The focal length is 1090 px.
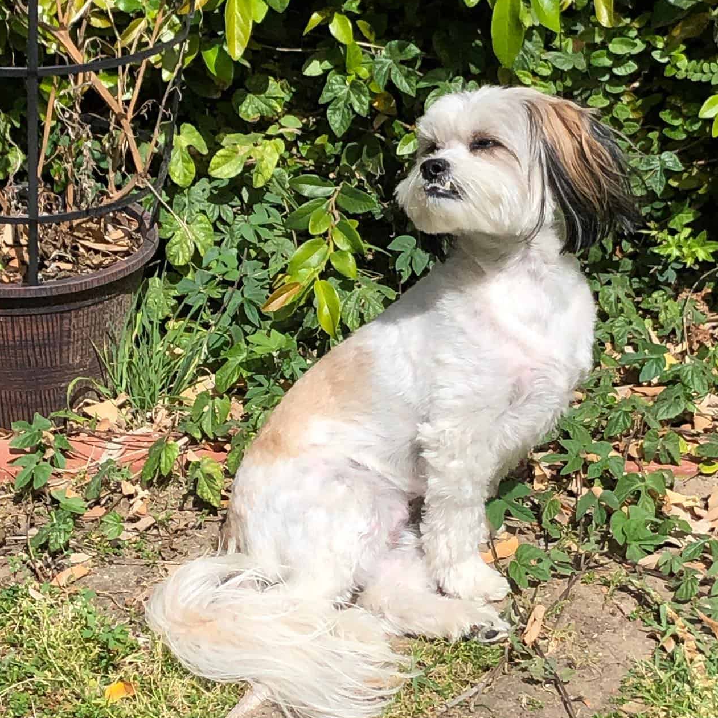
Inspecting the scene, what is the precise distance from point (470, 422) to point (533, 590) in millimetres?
612

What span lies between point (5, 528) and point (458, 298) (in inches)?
64.9

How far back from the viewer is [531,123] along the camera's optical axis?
2803mm

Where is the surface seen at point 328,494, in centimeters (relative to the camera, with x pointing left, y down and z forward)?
(9, 38, 308)

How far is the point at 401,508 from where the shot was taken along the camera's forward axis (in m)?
3.27

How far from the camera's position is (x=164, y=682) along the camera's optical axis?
2.85m

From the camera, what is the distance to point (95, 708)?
2768 mm

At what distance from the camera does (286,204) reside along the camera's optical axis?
4253 millimetres

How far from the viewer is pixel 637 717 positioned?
2686 millimetres

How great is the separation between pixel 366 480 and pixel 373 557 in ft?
0.74

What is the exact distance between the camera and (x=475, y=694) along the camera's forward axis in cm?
282

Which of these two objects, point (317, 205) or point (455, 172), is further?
point (317, 205)

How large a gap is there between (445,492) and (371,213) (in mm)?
1702

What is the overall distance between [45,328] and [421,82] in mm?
1597

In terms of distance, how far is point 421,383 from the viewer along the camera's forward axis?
120 inches

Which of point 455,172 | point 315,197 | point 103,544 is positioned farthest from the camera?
point 315,197

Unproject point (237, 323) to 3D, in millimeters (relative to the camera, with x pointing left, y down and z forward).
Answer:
(468, -136, 4213)

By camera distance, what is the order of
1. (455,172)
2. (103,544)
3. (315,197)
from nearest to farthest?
(455,172) < (103,544) < (315,197)

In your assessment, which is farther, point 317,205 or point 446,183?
point 317,205

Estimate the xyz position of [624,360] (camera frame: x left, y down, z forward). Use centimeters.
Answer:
(-93, 1, 382)

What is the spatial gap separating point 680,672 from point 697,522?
778mm

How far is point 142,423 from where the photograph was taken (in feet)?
13.1

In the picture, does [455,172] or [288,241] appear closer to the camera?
[455,172]
